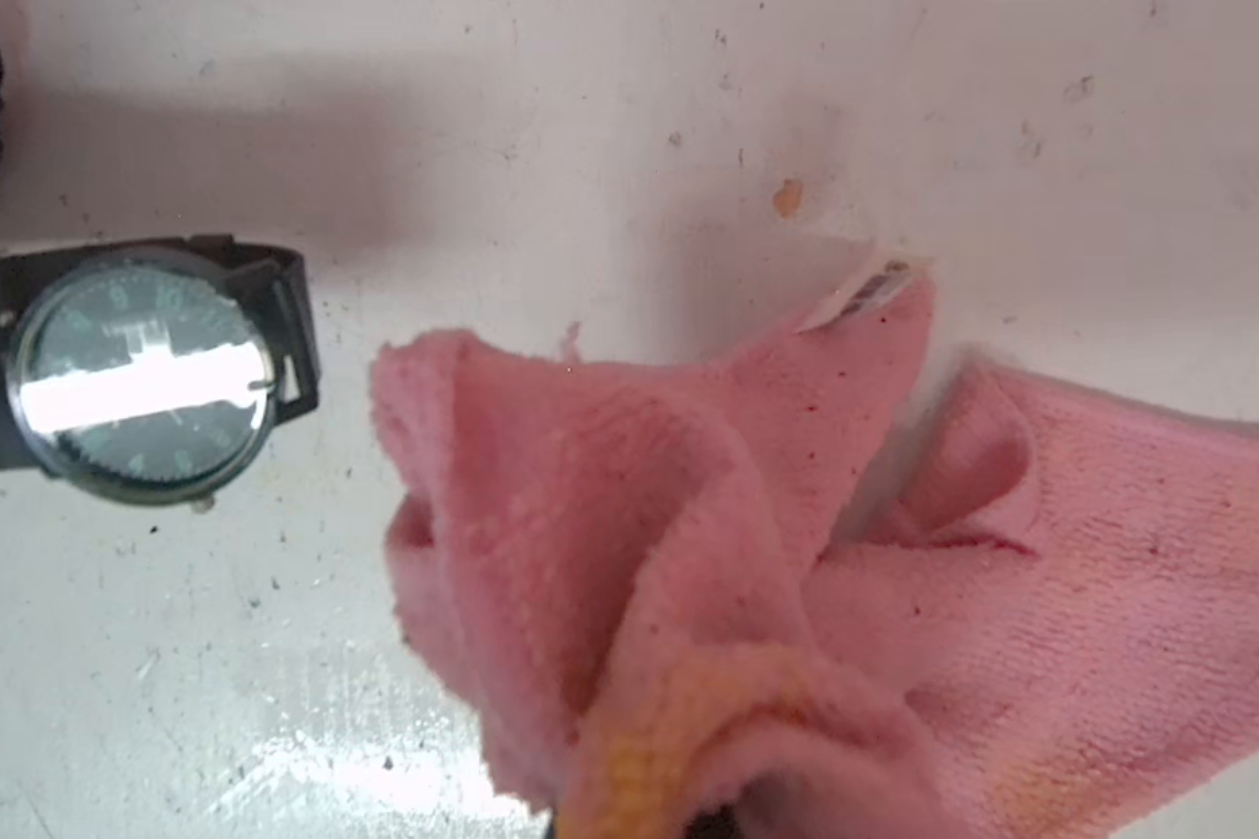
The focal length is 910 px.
For the dial at column 142, row 359, the width is 4.0 centimeters.
Of the dial at column 142, row 359 and the pink cloth, the more distant from the viewpoint is the pink cloth.
